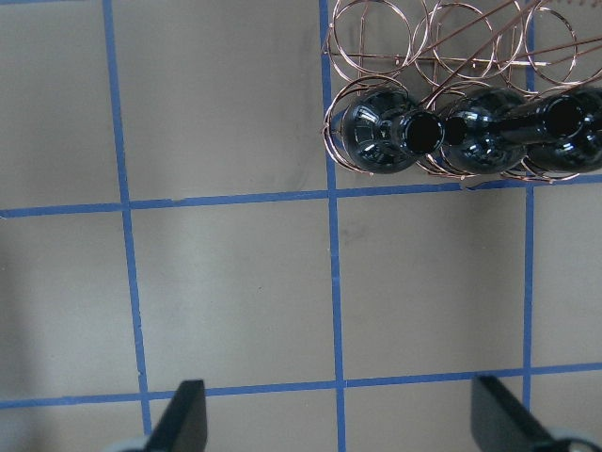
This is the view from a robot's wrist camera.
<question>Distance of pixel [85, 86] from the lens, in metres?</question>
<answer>Approx. 0.498 metres</answer>
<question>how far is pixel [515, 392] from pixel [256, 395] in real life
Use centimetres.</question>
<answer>Approx. 33.1 centimetres</answer>
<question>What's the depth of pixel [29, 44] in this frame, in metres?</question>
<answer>Approx. 0.490 metres</answer>
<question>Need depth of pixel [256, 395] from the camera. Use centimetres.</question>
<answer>Approx. 55.0 centimetres</answer>
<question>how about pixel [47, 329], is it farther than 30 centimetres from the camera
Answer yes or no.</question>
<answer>Yes</answer>
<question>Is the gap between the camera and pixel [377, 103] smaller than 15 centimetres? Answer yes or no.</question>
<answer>No</answer>
